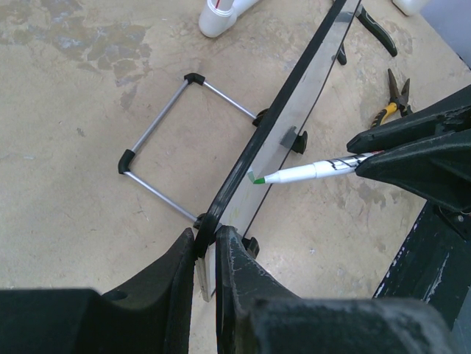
(1) How far to the left or right of where the gripper is pointing is the marker? No need to be exact.
Solution: right: 7 cm
(2) how far forward along the approach axis is the marker relative to the finger tips
No need to be exact.
Solution: approx. 4 cm
